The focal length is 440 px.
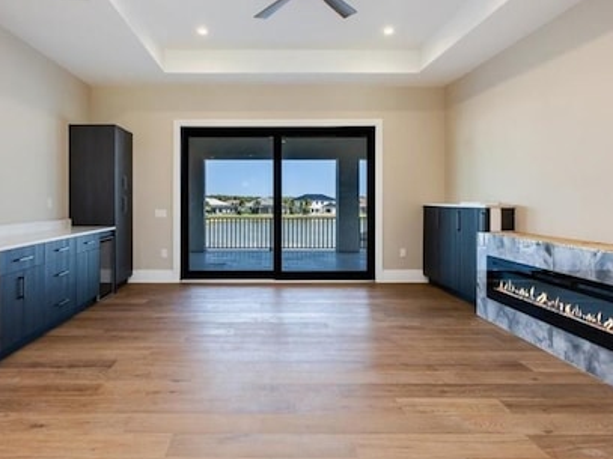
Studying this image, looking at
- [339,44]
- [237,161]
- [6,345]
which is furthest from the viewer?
[237,161]

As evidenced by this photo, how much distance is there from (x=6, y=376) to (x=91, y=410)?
3.11 feet

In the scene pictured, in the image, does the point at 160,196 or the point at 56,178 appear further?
the point at 160,196

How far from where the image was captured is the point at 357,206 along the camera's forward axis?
7.09 meters

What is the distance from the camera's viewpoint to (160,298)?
5.58 meters

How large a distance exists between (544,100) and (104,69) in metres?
5.15

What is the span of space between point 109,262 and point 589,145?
5.30 m

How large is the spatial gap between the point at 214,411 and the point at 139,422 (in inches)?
17.1

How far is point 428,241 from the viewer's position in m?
6.66

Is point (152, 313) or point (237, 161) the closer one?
point (152, 313)

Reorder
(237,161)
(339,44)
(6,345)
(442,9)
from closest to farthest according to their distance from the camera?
(6,345)
(442,9)
(339,44)
(237,161)

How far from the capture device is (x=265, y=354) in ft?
12.0

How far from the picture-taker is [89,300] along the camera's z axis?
197 inches

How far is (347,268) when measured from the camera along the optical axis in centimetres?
706

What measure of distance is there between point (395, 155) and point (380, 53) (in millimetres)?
1538

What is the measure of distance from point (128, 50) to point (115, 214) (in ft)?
6.99

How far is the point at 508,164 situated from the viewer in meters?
5.25

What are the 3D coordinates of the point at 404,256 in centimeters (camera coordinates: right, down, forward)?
(145, 39, 695)

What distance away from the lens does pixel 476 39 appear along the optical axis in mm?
4817

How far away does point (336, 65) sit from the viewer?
5919 millimetres

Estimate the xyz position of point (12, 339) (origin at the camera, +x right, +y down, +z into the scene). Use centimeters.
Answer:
(-237, 88, 343)

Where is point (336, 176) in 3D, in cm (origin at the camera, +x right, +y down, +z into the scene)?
(45, -84, 701)

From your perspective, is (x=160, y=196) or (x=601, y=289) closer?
(x=601, y=289)
